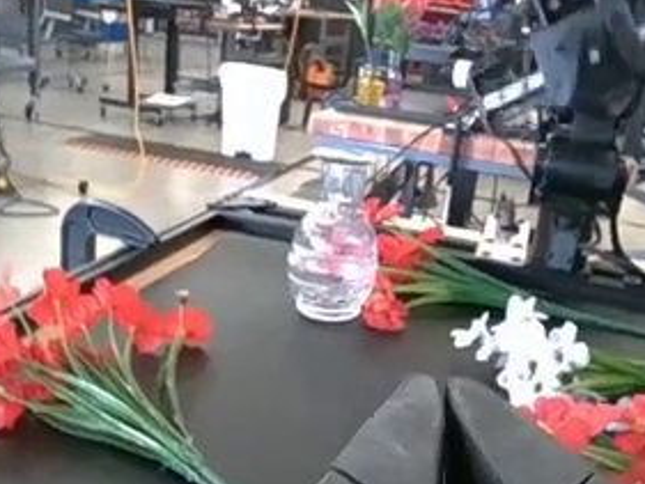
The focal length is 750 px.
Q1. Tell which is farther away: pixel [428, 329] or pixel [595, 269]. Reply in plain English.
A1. In terms of distance to the camera, between pixel [428, 329] and pixel [595, 269] the larger belongs to pixel [595, 269].

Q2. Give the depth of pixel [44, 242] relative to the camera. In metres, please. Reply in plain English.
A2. Looking through the camera, pixel [44, 242] is about 3.492 meters away.

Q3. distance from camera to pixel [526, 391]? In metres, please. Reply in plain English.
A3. The distance from the camera to pixel [526, 391] is 0.489 meters.

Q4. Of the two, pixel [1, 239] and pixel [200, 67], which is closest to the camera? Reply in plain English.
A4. In this photo, of pixel [1, 239] and pixel [200, 67], the one closer to the camera is pixel [1, 239].

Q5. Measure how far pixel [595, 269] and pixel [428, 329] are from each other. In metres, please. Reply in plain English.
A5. The segment joining pixel [595, 269] and pixel [428, 329] has a length of 0.236 meters.

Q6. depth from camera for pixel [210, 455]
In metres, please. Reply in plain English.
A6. From the lens, pixel [210, 455] is about 0.414 meters away.

